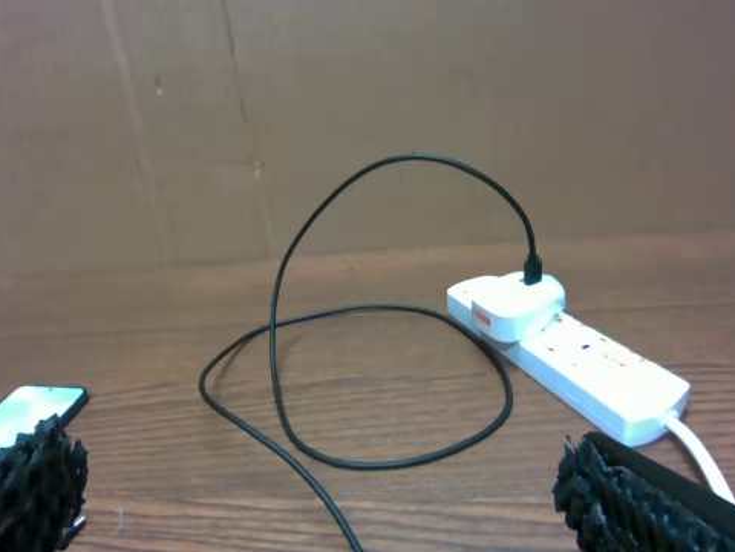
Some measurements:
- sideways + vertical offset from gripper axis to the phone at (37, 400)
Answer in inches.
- 10.0in left, then 7.9in down
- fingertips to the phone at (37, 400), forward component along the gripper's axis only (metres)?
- 0.263m
